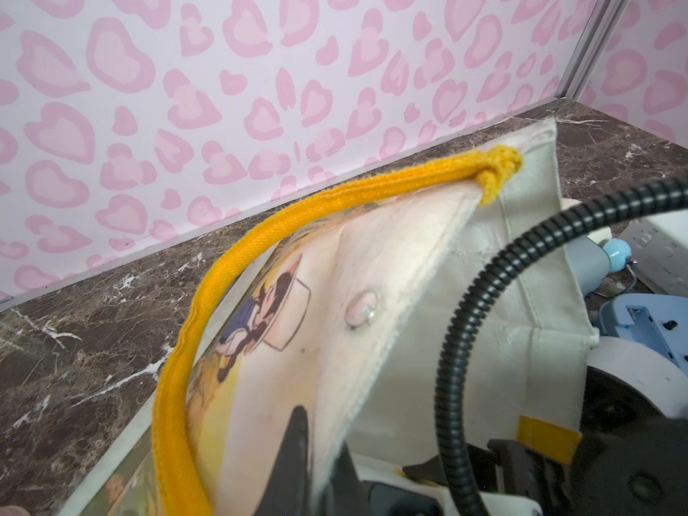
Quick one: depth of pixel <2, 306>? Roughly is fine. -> 417 mm.
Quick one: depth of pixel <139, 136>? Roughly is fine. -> 378 mm.
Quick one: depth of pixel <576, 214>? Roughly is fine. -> 85 mm.
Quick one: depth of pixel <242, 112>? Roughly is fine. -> 421 mm.
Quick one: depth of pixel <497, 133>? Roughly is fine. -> 589 mm.
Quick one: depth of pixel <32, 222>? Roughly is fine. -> 383 mm.
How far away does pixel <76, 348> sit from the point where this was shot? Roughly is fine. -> 360 mm.
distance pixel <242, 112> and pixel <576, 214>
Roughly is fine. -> 445 mm.
